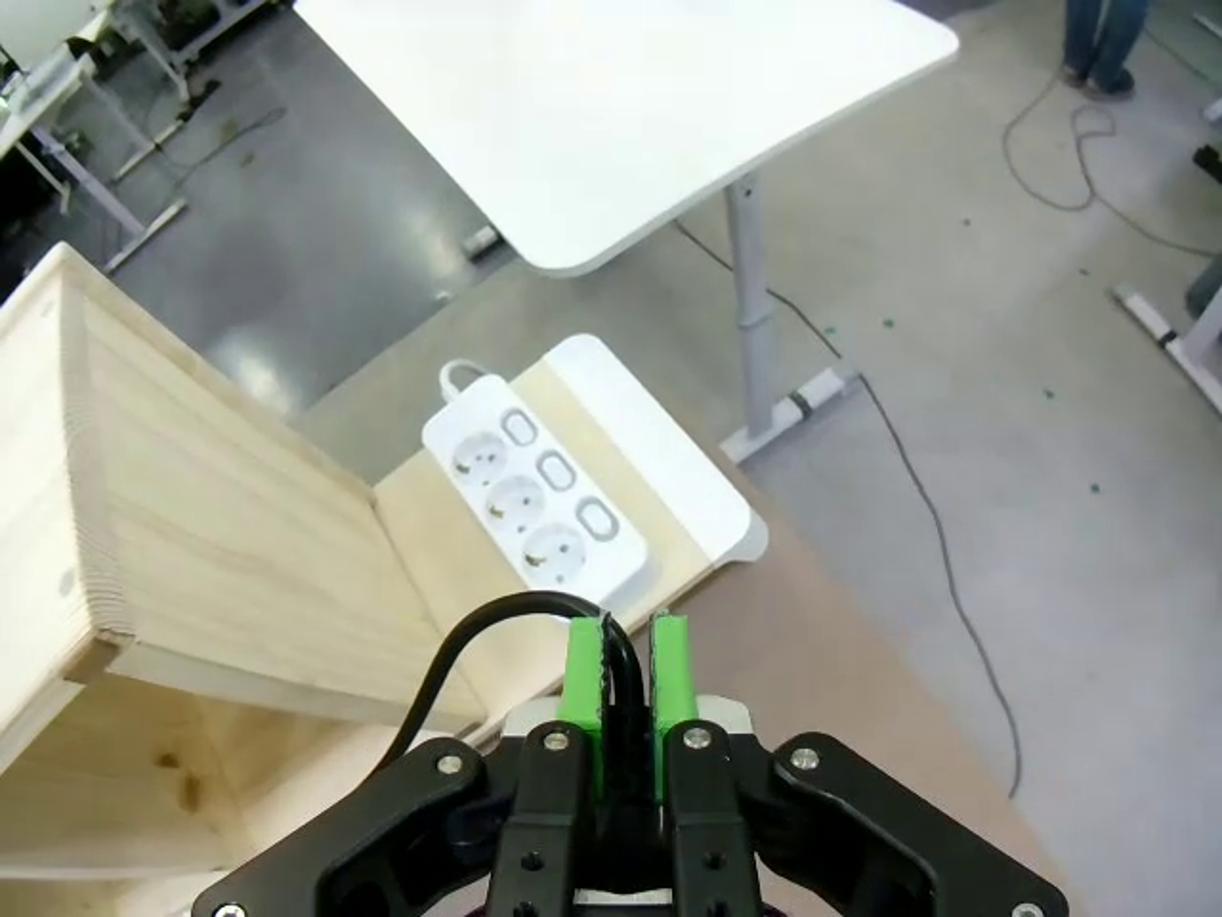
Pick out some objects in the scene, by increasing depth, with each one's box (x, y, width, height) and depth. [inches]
1. wooden box shelf: [0, 246, 439, 633]; 8.0 in
2. white power strip: [422, 374, 225, 230]; 15.7 in
3. white table: [296, 0, 661, 460]; 27.3 in

